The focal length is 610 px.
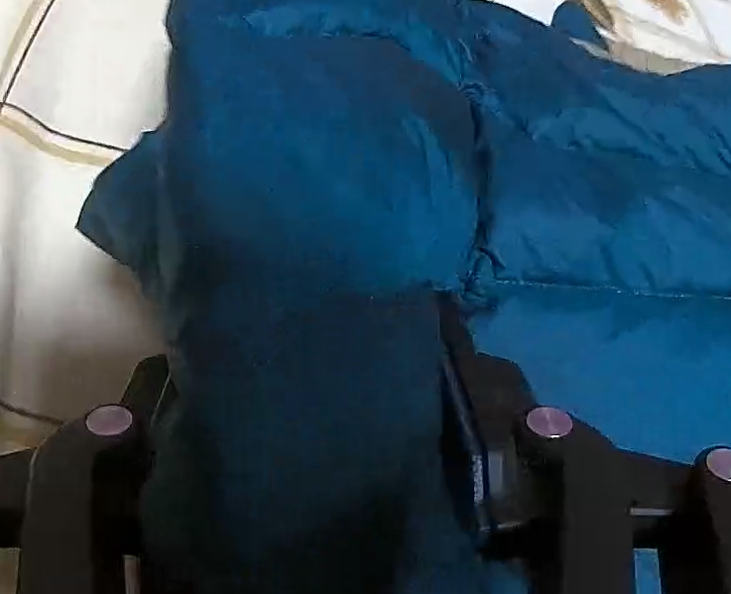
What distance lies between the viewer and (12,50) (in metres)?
0.194

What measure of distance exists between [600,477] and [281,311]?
0.061 m

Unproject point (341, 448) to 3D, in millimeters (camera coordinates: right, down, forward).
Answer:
(-3, 23, 90)

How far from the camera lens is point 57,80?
0.197 meters

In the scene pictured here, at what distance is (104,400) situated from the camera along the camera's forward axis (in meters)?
0.170

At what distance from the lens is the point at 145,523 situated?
0.082 m

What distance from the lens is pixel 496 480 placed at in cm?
8.2

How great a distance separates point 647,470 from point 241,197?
92mm

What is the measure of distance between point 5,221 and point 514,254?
0.164 m

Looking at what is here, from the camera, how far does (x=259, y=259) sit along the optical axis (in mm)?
117

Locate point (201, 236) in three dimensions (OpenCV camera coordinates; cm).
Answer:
(-3.2, -1.2, 11.8)

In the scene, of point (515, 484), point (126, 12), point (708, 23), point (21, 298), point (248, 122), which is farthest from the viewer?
point (708, 23)

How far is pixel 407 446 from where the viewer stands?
92mm

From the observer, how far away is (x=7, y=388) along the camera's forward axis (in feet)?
0.524

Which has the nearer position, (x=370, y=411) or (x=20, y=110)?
(x=370, y=411)

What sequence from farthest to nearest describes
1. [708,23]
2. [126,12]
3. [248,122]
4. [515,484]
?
[708,23], [126,12], [248,122], [515,484]

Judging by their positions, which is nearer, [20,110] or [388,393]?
[388,393]

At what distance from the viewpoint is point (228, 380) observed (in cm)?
9.6

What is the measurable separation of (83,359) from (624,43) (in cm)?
34.9

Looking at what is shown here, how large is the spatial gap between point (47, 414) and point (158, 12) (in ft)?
0.551

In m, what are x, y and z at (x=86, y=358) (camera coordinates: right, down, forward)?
(-0.083, 0.022, 0.172)

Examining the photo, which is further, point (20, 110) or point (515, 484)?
point (20, 110)
